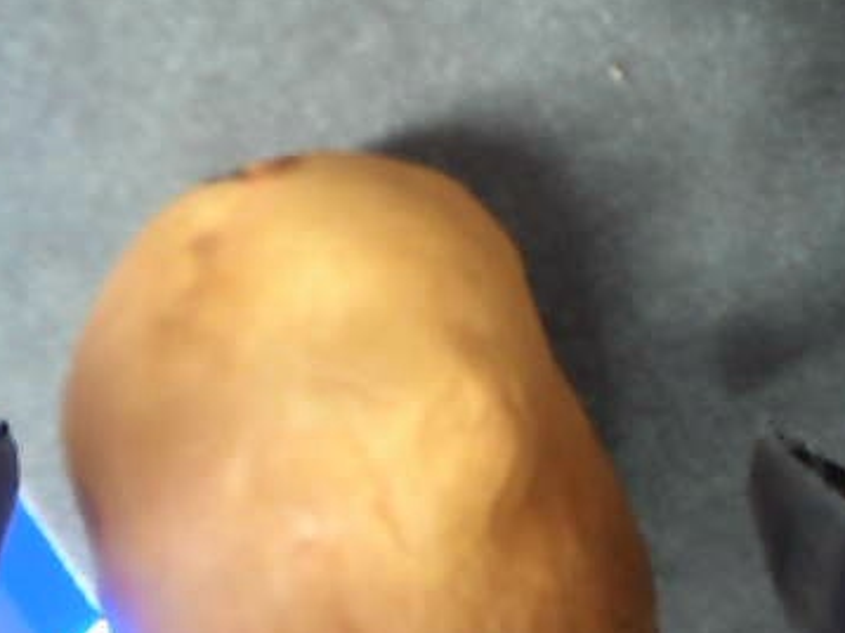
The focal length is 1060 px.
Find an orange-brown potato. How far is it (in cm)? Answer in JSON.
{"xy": [364, 523], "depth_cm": 8.9}
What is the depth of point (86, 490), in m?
0.105
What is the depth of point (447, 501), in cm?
8.9
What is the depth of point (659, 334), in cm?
14.8
